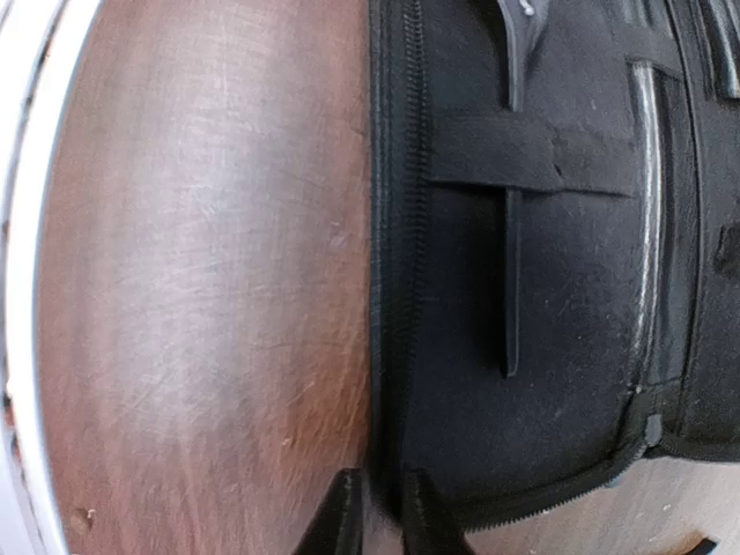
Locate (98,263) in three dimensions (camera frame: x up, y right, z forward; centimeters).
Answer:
(0.3, -7.7, 9.1)

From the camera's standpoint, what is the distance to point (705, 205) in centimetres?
11.1

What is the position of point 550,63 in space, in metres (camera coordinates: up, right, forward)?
(0.066, 0.054, 0.101)

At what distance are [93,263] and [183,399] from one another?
0.153ft

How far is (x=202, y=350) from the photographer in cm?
9.8

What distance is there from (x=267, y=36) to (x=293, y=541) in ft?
0.51

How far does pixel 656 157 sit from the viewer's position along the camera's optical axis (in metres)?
0.11

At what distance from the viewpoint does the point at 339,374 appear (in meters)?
0.10

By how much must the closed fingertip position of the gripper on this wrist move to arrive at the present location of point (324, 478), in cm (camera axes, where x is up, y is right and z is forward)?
(-0.6, -1.7, 1.5)

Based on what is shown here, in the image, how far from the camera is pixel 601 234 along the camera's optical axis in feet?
0.35

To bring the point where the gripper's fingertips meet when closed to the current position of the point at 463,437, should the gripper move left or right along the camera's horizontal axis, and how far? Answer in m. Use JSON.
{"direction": "right", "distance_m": 0.024}

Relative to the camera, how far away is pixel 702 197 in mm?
111

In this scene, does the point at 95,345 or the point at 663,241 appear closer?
the point at 95,345

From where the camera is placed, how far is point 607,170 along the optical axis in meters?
0.10

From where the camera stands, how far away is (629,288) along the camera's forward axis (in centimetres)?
11.2

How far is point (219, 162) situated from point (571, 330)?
0.11m

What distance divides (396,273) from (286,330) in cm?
3.2

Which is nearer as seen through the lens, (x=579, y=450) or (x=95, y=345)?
(x=95, y=345)

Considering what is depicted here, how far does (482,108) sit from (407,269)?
0.159 feet

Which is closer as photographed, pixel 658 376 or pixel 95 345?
pixel 95 345

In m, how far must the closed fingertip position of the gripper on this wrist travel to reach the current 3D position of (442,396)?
0.03

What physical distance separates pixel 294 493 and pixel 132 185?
0.10m

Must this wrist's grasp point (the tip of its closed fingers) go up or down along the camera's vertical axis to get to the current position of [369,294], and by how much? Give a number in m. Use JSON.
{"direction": "up", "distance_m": 0.050}

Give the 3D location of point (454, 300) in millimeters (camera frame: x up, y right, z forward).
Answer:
(-7, 21, 103)

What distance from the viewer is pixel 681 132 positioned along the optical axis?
0.11m
